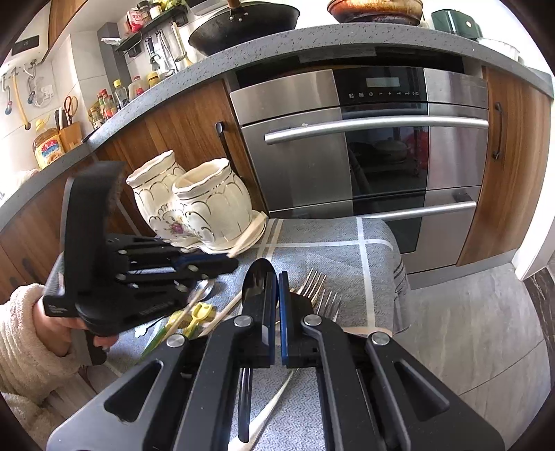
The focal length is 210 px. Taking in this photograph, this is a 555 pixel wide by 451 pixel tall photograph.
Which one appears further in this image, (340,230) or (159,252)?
(340,230)

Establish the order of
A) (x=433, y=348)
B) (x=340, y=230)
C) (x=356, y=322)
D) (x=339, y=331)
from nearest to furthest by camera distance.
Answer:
1. (x=339, y=331)
2. (x=356, y=322)
3. (x=340, y=230)
4. (x=433, y=348)

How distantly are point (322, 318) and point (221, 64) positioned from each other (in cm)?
40.5

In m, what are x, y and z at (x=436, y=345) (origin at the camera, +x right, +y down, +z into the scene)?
(0.527, 0.382, 0.462)

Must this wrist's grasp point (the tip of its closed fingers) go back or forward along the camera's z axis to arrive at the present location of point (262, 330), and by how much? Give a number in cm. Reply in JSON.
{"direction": "back", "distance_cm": 5.1}

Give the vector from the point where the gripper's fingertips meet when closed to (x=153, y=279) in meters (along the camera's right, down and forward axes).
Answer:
(-0.090, 0.002, 0.006)

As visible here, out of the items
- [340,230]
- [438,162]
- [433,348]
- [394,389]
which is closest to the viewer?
[394,389]

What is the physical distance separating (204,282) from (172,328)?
0.238 feet

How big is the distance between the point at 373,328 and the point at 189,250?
259 millimetres

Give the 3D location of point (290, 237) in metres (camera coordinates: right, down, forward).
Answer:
(0.021, 0.014, 0.293)

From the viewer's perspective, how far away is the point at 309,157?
16.45 inches

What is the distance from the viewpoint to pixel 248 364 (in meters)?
0.07

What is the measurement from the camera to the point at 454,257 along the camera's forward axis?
1.722ft

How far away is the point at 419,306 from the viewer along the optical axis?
23.41 inches

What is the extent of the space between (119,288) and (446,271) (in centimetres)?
86.6

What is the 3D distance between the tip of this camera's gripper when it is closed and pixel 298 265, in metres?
0.12

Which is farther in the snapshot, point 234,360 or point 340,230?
point 340,230

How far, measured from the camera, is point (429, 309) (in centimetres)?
56.8

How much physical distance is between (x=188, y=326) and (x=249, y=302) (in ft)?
0.52

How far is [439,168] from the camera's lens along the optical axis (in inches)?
14.60

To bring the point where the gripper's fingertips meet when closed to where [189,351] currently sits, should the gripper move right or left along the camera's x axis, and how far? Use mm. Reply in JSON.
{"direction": "left", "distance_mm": 33}

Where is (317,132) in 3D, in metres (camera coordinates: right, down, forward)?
(0.075, -0.165, 0.341)

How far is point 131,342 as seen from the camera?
0.20 metres

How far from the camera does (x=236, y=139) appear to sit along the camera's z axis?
411 mm

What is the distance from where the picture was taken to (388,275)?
8.02 inches

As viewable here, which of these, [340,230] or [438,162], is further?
[438,162]

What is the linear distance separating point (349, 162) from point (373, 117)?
117mm
